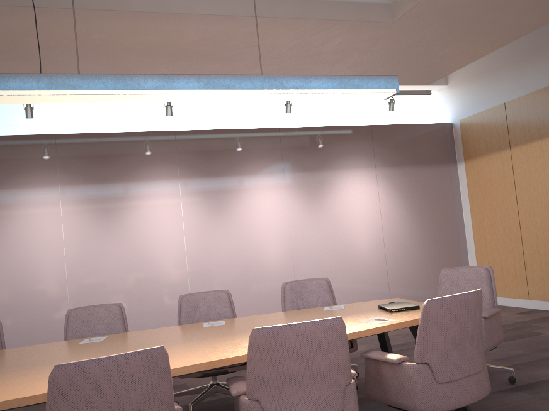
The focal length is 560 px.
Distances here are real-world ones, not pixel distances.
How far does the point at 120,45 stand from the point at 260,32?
45.8 inches

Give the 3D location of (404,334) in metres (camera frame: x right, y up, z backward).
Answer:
(1.66, -1.65, -7.08)

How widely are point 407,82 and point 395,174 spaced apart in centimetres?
246

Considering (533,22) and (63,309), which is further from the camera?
(63,309)

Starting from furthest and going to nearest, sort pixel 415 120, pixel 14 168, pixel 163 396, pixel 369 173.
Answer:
pixel 415 120 > pixel 369 173 > pixel 14 168 > pixel 163 396

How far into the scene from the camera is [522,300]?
8.12 m

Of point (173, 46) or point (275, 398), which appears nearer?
point (275, 398)

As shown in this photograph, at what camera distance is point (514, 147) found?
8.04 m

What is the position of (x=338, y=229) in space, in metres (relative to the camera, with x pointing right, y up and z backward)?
(0.98, -0.36, -8.54)

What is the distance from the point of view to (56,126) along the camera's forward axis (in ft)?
25.4

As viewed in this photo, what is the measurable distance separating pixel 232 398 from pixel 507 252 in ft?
17.2

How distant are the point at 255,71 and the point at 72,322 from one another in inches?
117

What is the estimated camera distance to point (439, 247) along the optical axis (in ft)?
29.8

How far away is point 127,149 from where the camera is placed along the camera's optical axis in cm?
767

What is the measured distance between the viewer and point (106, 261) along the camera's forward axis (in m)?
7.45

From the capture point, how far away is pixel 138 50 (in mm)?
4831

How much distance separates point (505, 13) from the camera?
15.6ft

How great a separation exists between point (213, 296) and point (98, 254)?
291cm

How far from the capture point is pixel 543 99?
7.48 metres

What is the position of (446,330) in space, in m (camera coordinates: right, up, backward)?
(0.95, -0.69, -3.05)

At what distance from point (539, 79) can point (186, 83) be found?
5.69m

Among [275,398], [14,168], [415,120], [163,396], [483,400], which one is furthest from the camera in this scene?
[415,120]

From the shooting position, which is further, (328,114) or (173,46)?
(328,114)
